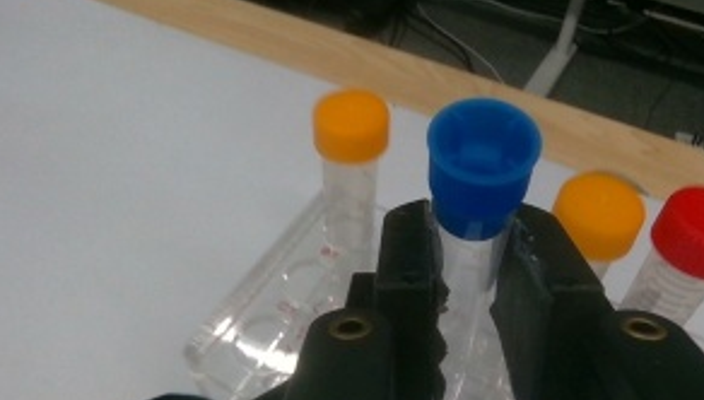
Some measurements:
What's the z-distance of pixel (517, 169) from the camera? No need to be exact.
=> Approx. 0.06 m
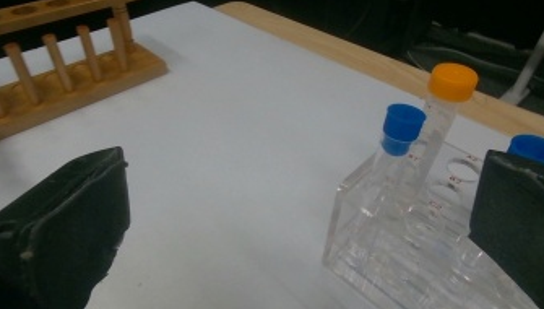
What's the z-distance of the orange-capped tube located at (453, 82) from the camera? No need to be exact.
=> Approx. 0.17 m
